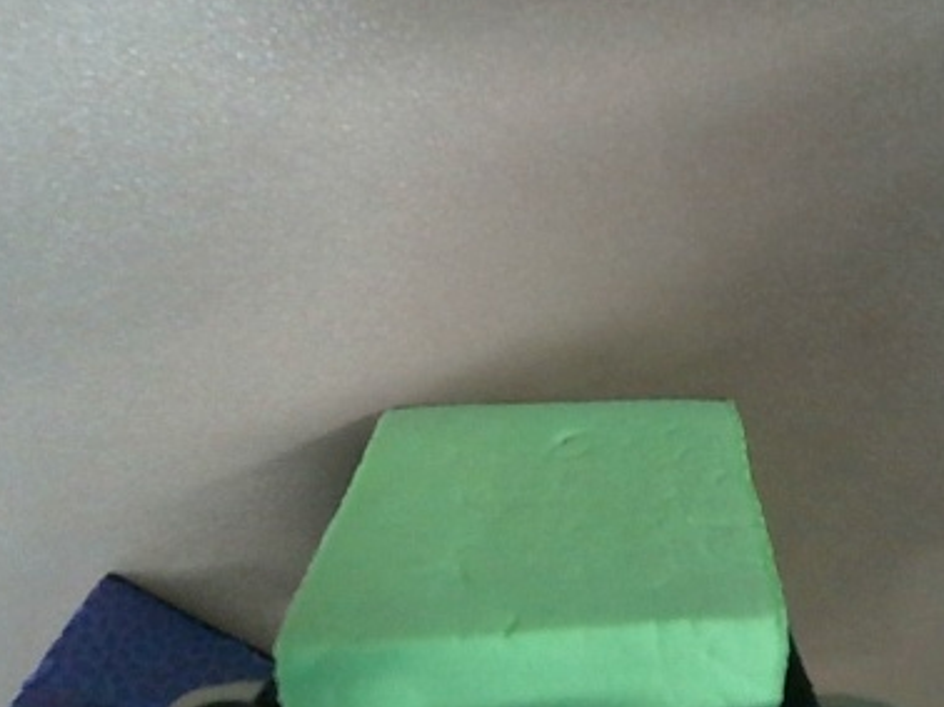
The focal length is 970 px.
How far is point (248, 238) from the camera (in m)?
0.154
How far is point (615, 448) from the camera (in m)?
0.148
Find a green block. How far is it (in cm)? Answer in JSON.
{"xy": [533, 650], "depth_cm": 11.0}
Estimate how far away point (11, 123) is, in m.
0.146
